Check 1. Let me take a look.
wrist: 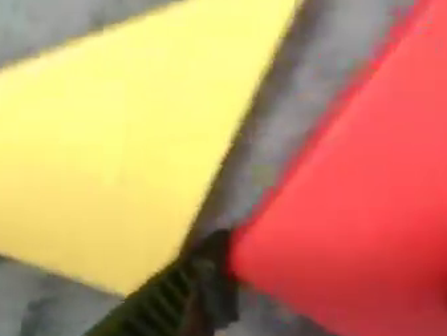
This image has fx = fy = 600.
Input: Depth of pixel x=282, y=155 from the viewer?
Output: 4.7 in
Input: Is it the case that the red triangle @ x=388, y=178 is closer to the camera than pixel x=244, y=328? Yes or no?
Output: yes
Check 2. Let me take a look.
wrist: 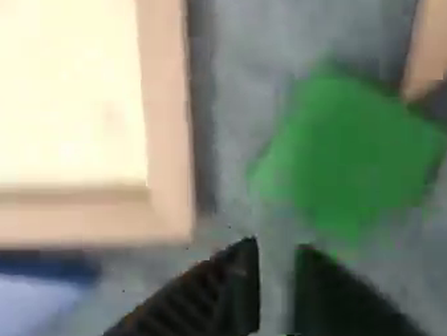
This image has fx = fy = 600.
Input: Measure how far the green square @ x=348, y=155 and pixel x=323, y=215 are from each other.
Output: 0.6 in
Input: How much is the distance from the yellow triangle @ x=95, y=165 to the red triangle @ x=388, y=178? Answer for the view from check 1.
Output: 2.1 in
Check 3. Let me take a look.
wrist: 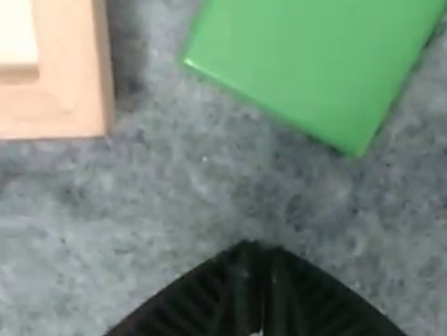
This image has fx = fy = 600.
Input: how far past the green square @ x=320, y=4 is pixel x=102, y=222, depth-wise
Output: 0.9 in
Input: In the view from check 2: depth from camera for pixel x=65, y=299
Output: 5.9 in
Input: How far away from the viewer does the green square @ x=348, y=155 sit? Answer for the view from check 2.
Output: 5.3 in
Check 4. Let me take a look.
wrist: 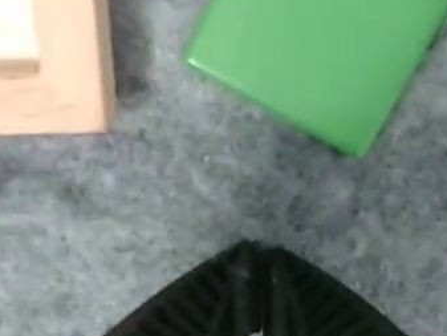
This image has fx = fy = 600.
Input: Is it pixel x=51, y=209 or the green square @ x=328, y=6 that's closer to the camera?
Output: the green square @ x=328, y=6
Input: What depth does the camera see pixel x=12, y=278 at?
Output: 4.8 in
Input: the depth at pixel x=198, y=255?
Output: 4.6 in
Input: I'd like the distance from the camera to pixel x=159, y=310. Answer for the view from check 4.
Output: 4.0 in
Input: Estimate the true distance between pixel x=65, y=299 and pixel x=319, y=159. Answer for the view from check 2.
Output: 2.7 in
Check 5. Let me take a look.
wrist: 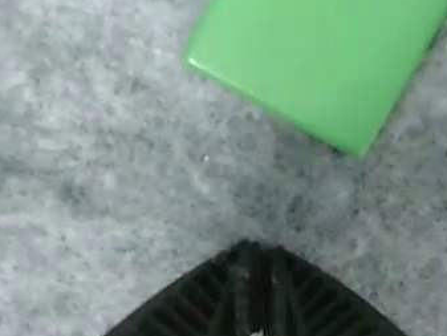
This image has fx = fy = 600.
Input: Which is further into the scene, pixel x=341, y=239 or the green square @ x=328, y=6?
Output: pixel x=341, y=239
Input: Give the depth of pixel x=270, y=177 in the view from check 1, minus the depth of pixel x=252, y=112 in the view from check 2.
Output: -0.9 in
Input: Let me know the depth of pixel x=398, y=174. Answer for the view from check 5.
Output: 4.3 in
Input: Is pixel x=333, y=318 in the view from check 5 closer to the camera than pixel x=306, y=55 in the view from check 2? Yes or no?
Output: yes
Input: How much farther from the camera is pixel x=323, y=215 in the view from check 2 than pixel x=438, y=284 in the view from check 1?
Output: 1.0 in
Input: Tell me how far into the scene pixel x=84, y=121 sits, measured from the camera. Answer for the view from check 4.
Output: 4.1 in
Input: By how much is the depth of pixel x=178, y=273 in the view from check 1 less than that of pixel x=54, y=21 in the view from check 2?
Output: 1.1 in
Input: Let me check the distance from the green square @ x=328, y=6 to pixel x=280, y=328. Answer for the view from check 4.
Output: 2.2 in
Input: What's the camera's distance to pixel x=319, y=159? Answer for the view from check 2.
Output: 5.4 in
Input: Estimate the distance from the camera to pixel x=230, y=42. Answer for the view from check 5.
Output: 3.8 in
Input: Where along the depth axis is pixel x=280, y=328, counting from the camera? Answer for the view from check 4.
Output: 4.2 in
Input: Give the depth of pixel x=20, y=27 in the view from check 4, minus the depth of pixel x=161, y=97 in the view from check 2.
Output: -1.3 in
